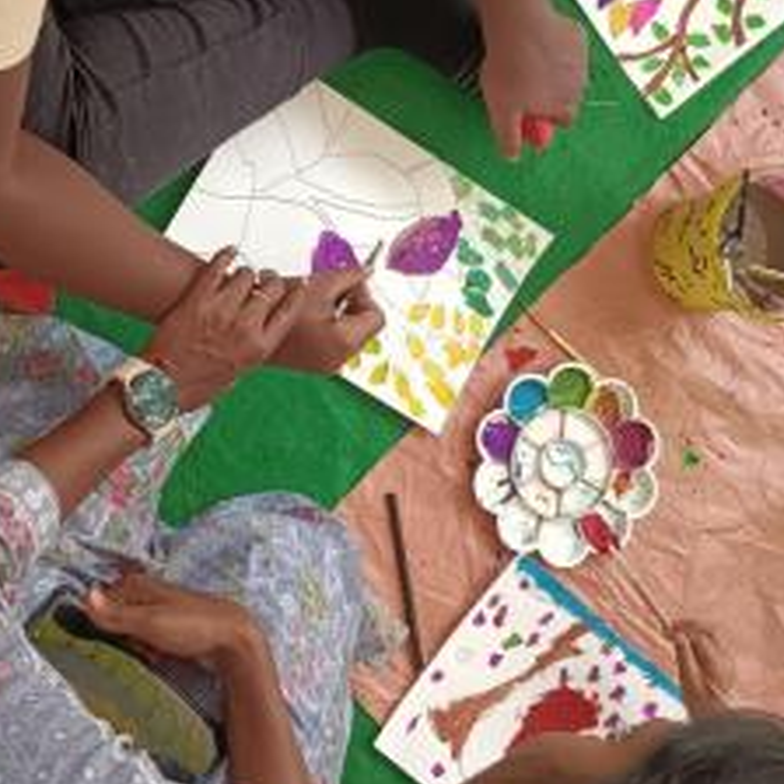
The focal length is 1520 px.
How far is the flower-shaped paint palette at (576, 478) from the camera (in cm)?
126.8
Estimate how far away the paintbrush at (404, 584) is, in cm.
124.0
